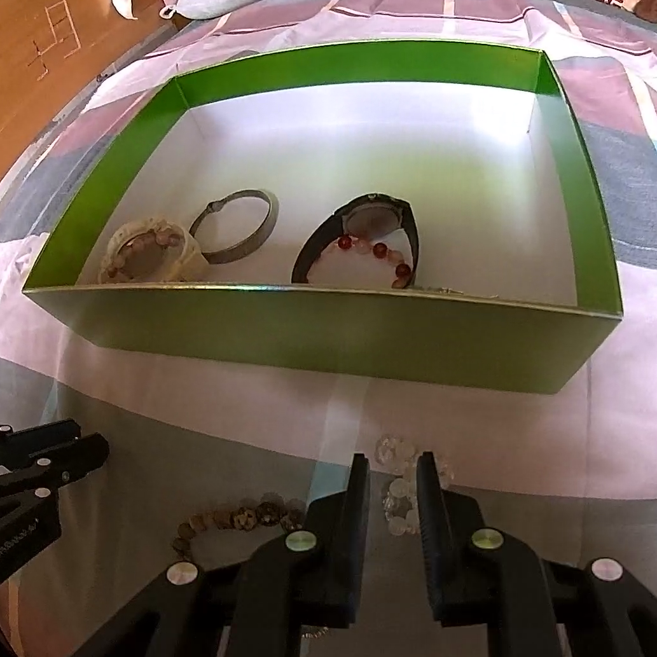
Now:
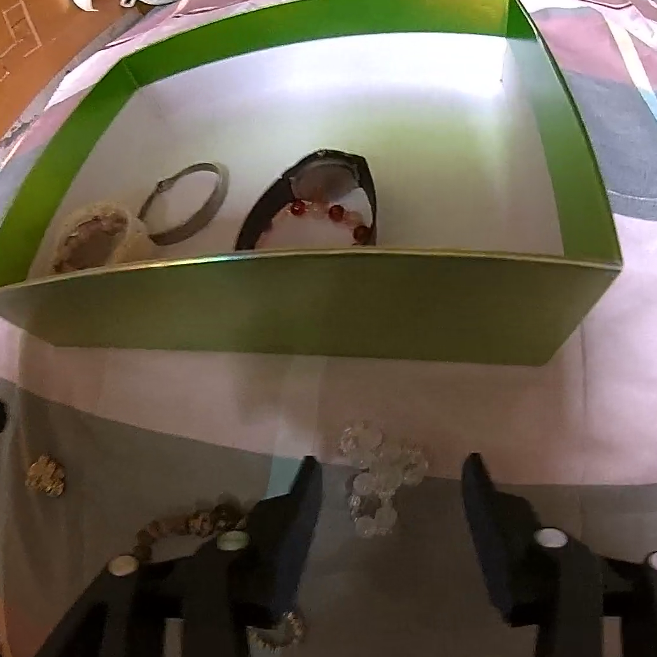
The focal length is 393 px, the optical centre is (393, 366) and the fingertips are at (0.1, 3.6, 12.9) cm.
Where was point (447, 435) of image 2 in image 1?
[471, 450]
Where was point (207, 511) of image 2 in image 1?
[251, 507]
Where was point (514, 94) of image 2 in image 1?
[539, 146]
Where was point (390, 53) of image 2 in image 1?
[428, 100]
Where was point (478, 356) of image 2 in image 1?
[500, 384]
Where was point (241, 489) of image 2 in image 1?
[285, 489]
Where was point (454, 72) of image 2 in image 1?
[485, 121]
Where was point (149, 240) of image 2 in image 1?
[203, 257]
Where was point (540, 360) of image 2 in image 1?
[552, 390]
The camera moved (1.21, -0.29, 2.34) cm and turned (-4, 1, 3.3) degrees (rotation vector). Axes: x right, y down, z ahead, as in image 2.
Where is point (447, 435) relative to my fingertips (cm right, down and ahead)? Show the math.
Same point in image 1: (471, 450)
Lens distortion: too large to triangulate
Depth by eye ≈ 14.1 cm
Right of the camera = (x − centre x) × depth / focal length = (447 − 393) × 14.1 / 393 = 1.9 cm
Down from the camera = (y − centre y) × depth / focal length = (435 − 366) × 14.1 / 393 = 2.5 cm
Offset = (right, down, depth) − fingertips = (1.9, 2.5, 14.1) − (0.1, 3.6, 12.9) = (1.8, -1.1, 1.2) cm
Is that point where the fingertips would close? maybe
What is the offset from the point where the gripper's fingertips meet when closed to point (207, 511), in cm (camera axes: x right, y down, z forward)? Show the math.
Same point in image 1: (251, 507)
Lens distortion: too large to triangulate
Depth by eye ≈ 13.8 cm
Right of the camera ≈ -7.5 cm
Down from the camera ≈ 5.8 cm
Offset = (right, down, depth) − fingertips = (-7.5, 5.8, 13.8) − (0.1, 3.6, 12.9) = (-7.6, 2.2, 0.9) cm
Is that point where the fingertips would close? no
